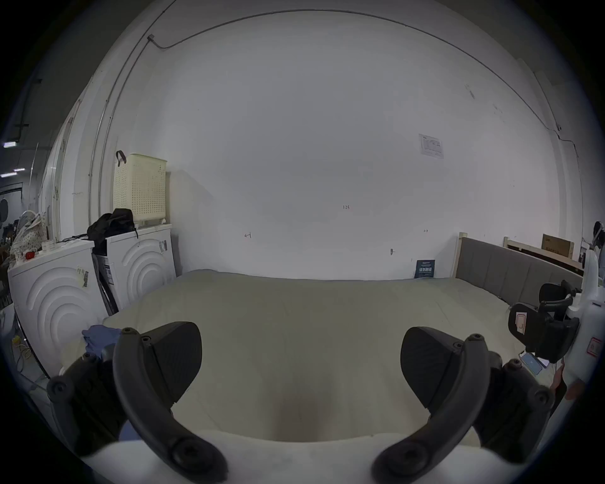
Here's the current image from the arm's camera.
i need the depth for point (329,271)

Estimated at 1149 mm.

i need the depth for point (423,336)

Estimated at 65 mm.

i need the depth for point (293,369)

Estimated at 413 mm.

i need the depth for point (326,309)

Estimated at 743 mm.

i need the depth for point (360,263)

Estimated at 1131 mm.

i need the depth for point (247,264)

Estimated at 1177 mm.

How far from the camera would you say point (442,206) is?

Its depth is about 1025 mm.

